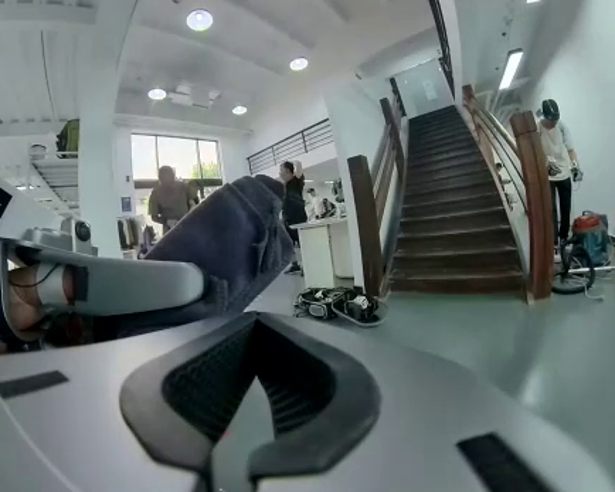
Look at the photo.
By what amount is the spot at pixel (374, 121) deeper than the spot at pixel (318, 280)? 0.65m
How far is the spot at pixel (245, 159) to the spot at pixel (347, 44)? 5.72m
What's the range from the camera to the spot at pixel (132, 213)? 4.98m
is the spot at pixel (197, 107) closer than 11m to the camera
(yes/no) yes
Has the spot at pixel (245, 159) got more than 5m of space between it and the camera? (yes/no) yes
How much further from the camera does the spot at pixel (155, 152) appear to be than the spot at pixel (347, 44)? 0.89m
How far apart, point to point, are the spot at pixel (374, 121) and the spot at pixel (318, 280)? 2.39m
